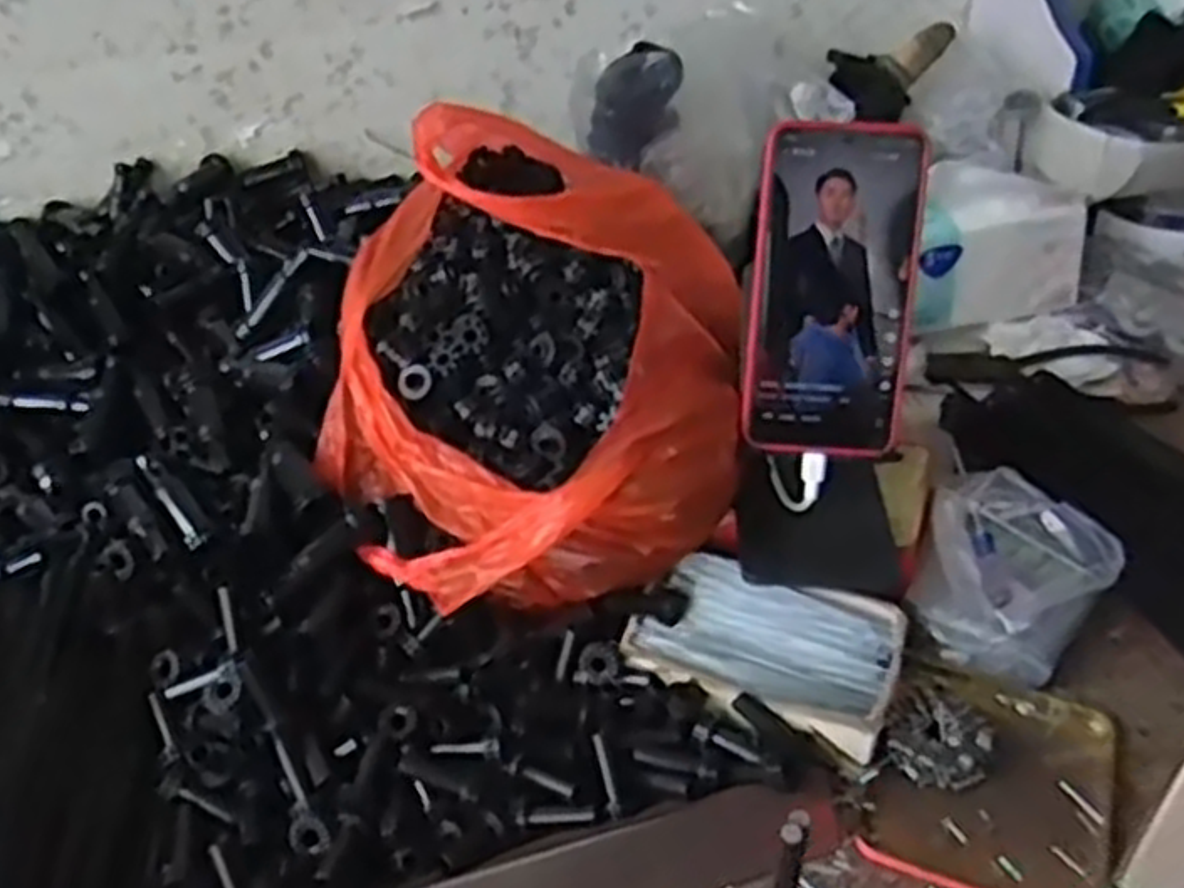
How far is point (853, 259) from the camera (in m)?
0.560
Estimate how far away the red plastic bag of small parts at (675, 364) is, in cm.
62.6
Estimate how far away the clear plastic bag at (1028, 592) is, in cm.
59.8
